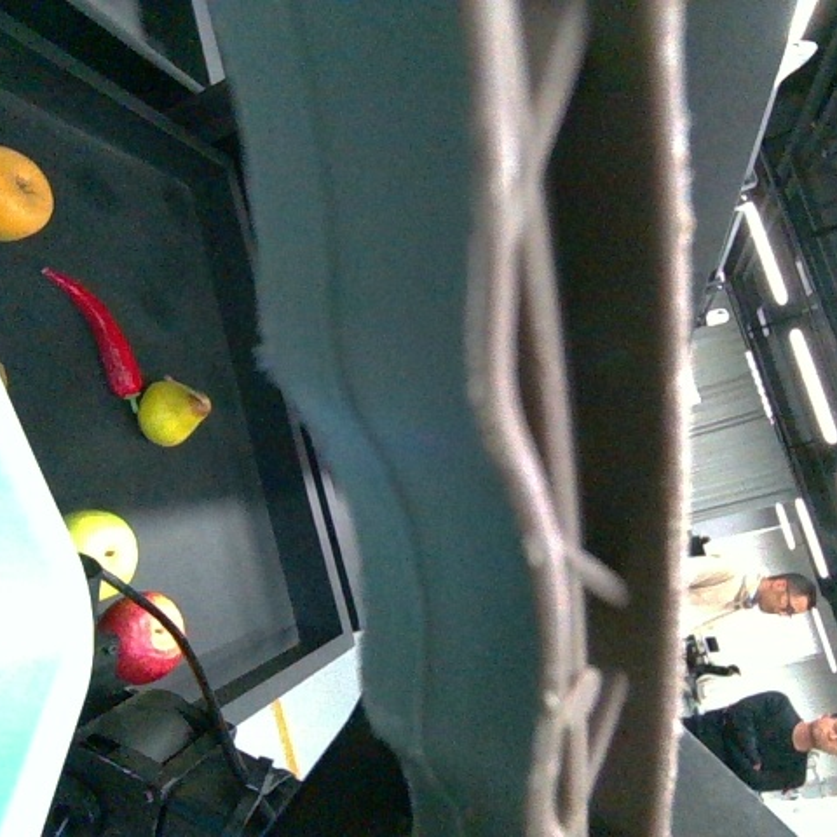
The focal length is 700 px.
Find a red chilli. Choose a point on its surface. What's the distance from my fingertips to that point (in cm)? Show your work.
Where the fingertips would meet: at (477, 572), depth ≈ 10.2 cm
Red chilli: at (117, 354), depth ≈ 70.8 cm
Forward = object depth - fingertip depth = 70.8 - 10.2 = 60.6 cm
Right of the fingertips ≈ -31.5 cm
Down from the fingertips ≈ -9.4 cm
Straight-line distance = sqrt(forward^2 + right^2 + down^2) = sqrt(60.6^2 + (-31.5)^2 + (-9.4)^2) = 68.9 cm
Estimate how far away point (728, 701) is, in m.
0.071
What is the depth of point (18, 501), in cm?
20.8
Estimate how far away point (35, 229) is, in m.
0.619
